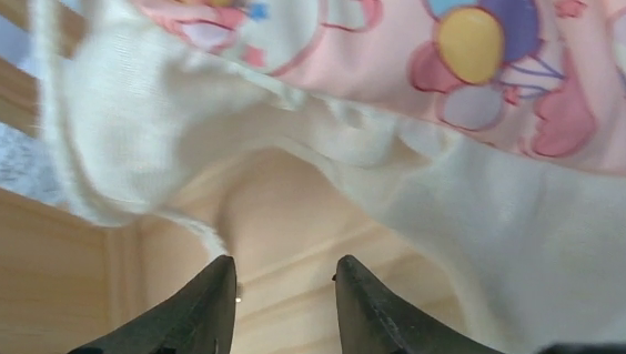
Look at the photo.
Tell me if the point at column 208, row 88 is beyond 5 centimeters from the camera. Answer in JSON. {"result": true}
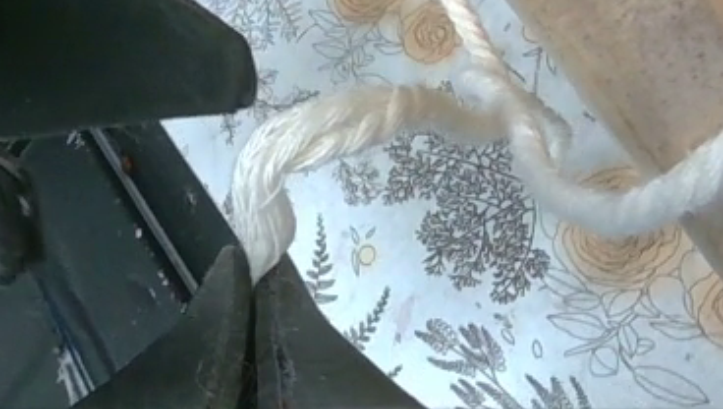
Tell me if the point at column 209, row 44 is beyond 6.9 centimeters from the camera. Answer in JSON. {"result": true}
